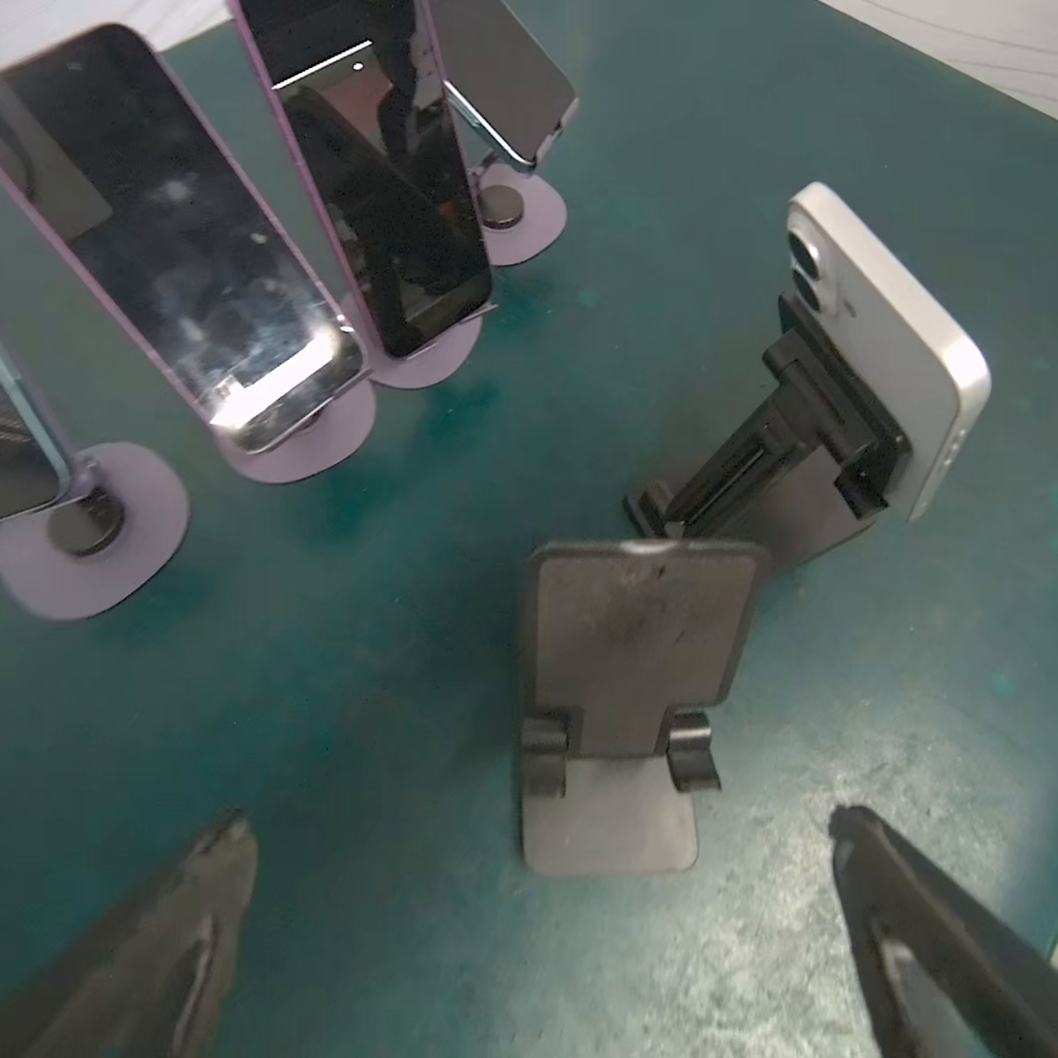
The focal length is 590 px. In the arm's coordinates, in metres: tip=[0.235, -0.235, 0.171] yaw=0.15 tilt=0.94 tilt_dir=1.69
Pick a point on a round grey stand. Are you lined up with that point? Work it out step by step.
Round grey stand: pixel (337, 431)
Going straight down, the gripper lands at: (519, 841)
Offset right in the picture ≈ -0.097 m
Offset up in the picture ≈ 0.182 m
Picture right, in the arm's axes = (cos(yaw), sin(yaw)) = (cos(0.15), sin(0.15)) = (0.989, 0.149)
Picture up, in the arm's axes = (-sin(yaw), cos(yaw)) = (-0.149, 0.989)
Move = offset right · picture right + offset up · picture up = -0.097 · (0.989, 0.149) + 0.182 · (-0.149, 0.989) = (-0.123, 0.166) m
New position = tip + move = (0.235, -0.235) + (-0.123, 0.166) = (0.112, -0.069) m
Length of the move = √((-0.123)² + 0.166²) = 0.207 m
Lined up (within 0.02 m)? 0.207 ≥ 0.02, so no
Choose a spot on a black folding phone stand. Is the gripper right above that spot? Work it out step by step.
Black folding phone stand: pixel (801, 453)
Going straight down, the gripper lands at: (519, 841)
Offset right in the picture ≈ 0.102 m
Offset up in the picture ≈ 0.117 m
Picture right, in the arm's axes = (cos(yaw), sin(yaw)) = (cos(0.15), sin(0.15)) = (0.989, 0.149)
Picture up, in the arm's axes = (-sin(yaw), cos(yaw)) = (-0.149, 0.989)
Move = offset right · picture right + offset up · picture up = 0.102 · (0.989, 0.149) + 0.117 · (-0.149, 0.989) = (0.083, 0.131) m
New position = tip + move = (0.235, -0.235) + (0.083, 0.131) = (0.318, -0.104) m
Length of the move = √(0.083² + 0.131²) = 0.155 m
Lined up (within 0.02 m)? 0.155 ≥ 0.02, so no
